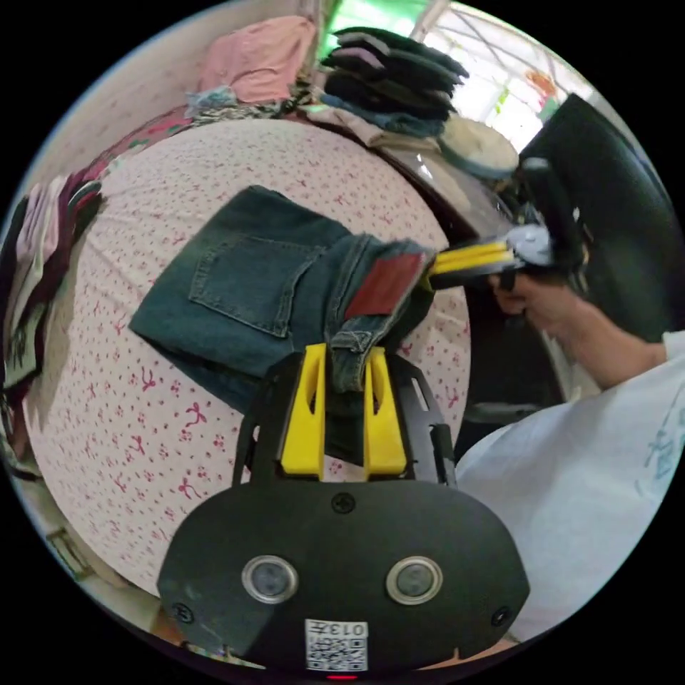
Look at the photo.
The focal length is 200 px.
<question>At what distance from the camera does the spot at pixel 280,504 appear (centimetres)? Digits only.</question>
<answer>4.4</answer>
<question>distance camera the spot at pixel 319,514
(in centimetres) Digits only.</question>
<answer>4.3</answer>
